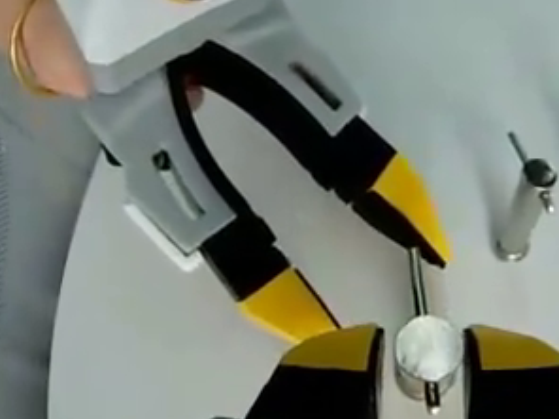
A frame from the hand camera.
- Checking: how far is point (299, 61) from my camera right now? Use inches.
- Approximately 5.9 inches.
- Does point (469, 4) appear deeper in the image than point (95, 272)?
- Yes
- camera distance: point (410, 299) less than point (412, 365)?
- No
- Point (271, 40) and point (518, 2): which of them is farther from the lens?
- My answer is point (518, 2).
